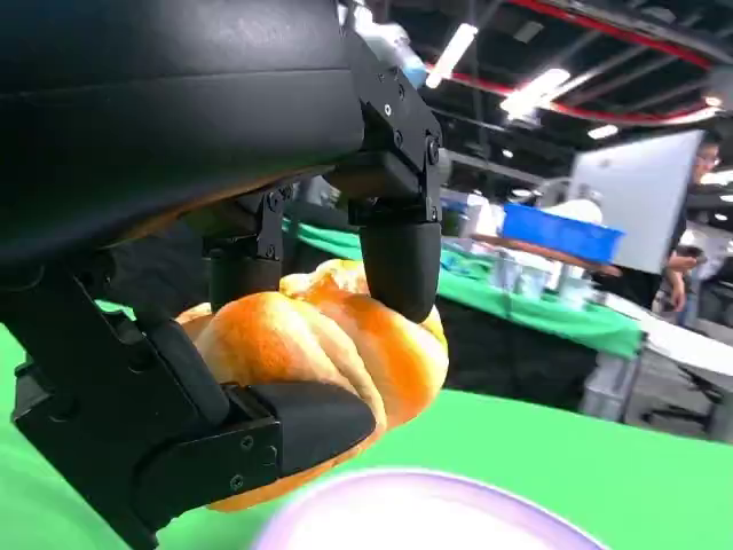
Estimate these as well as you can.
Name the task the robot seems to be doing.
Moving bread, probably to a plate
Are the camera and the point at <639, 351> more than 200 cm apart?
No.
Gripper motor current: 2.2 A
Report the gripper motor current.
2.2 A
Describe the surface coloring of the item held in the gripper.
Golden-brown patches over pale cream
What is the true 3D distance from the point at <639, 351> to the blue bin at <561, 235>, in cm?
25.7 cm.
i need the depth for the blue bin at <561, 235>
(Unit: cm)
88.2 cm.
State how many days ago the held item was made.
Can't tell from the photo
Tell me which of the point at <698, 487> and the point at <464, 112> sits nearer to the lens.
The point at <698, 487>.
